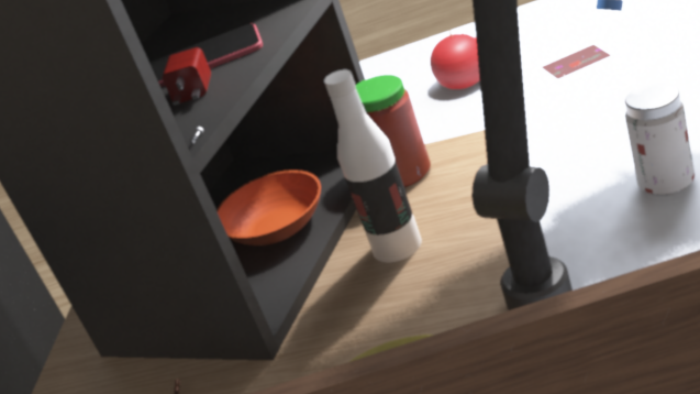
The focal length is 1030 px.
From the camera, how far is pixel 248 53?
1181 mm

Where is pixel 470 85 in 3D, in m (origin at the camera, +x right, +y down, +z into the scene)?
(0.174, -0.160, 1.489)

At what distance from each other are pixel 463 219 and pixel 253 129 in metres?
0.38

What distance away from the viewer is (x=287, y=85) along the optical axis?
1394mm

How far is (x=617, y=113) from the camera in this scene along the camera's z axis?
52.04 inches

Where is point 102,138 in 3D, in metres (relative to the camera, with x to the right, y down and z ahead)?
(-0.241, -0.057, 1.003)

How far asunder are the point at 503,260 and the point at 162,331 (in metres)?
0.39

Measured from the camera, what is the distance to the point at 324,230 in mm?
1271

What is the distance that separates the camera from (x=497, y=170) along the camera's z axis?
0.98 metres

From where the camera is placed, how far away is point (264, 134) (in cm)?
146.0

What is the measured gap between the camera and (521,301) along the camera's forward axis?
40.54 inches

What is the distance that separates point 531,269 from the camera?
102.1cm

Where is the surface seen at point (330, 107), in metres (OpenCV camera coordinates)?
(-0.027, -0.120, 1.391)

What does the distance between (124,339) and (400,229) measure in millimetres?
343

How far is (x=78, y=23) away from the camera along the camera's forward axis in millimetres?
927

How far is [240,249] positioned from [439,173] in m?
0.27

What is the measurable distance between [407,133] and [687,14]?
1.603 ft
